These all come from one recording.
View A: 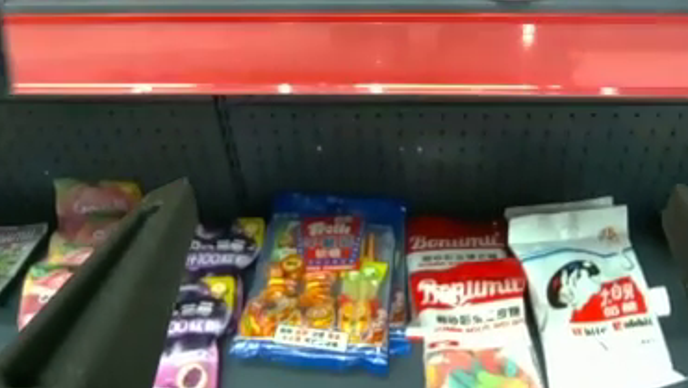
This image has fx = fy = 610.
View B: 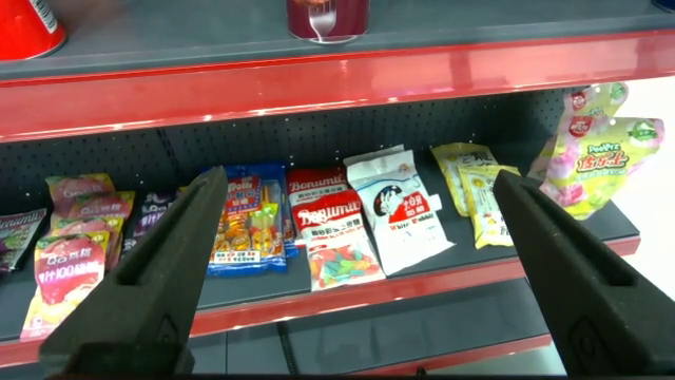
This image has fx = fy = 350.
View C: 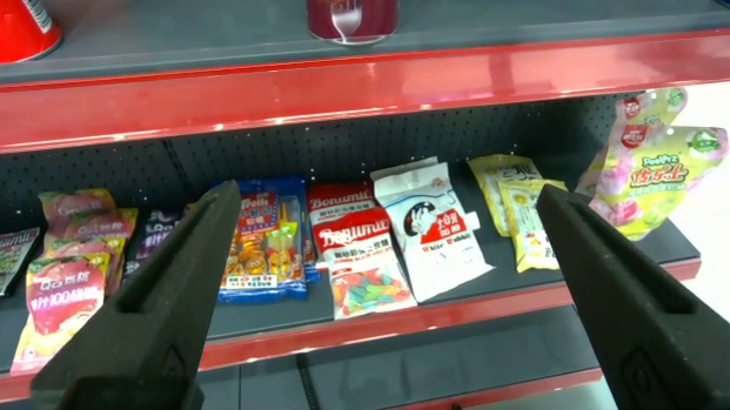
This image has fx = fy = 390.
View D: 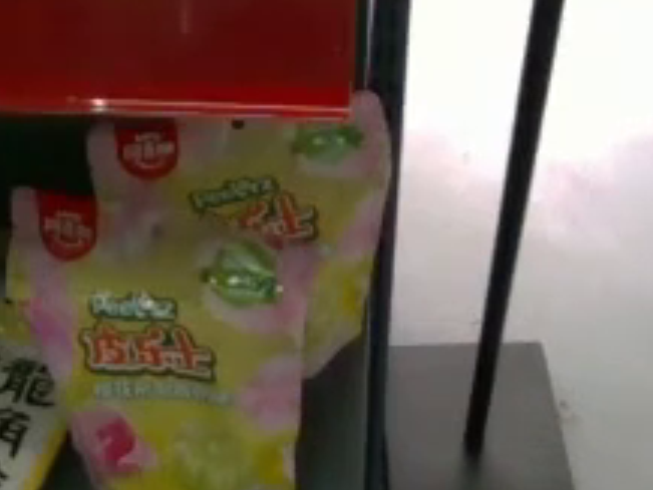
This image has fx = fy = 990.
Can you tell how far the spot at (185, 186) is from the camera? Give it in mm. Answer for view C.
I'd estimate 689 millimetres.

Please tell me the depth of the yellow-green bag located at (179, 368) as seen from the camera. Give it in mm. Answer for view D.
Roughly 527 millimetres from the viewpoint.

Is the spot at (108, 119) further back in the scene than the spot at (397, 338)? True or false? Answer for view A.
true

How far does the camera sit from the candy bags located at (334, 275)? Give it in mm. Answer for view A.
Estimated at 675 millimetres.

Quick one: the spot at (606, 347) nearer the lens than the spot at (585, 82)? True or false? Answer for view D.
true

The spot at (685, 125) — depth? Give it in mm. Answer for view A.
Depth: 684 millimetres.

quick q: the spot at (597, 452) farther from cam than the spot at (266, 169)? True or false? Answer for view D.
true

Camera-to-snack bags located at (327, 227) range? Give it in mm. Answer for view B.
607 millimetres or so.

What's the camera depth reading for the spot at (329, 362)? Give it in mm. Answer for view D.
Roughly 673 millimetres.

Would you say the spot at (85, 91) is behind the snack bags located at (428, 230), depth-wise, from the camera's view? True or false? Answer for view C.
false

